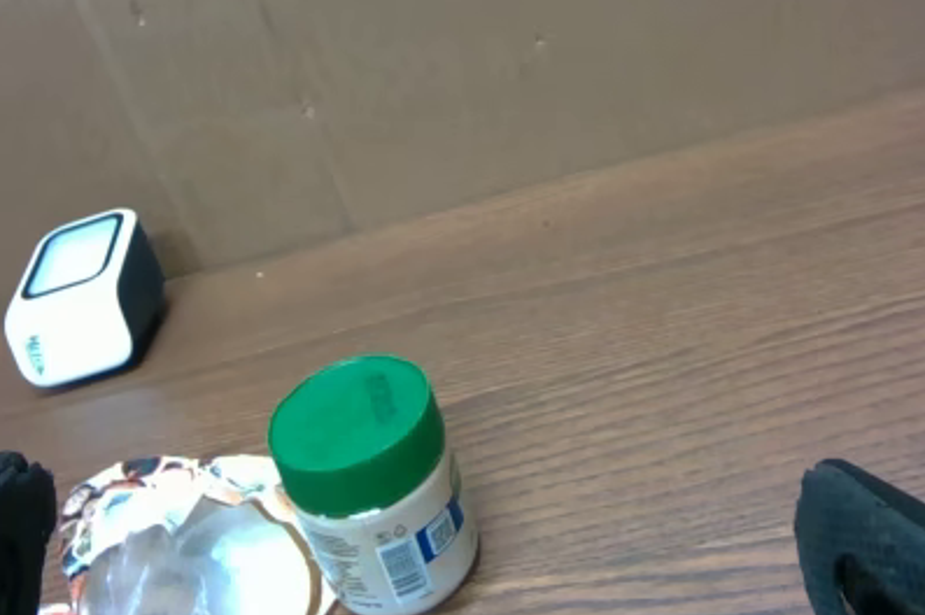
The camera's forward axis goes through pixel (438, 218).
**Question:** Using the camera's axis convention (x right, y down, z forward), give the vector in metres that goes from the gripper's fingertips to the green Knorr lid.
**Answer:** [-0.031, 0.042, 0.190]

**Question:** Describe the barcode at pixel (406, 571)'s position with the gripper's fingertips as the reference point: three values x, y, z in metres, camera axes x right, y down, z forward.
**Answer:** [-0.012, 0.098, 0.189]

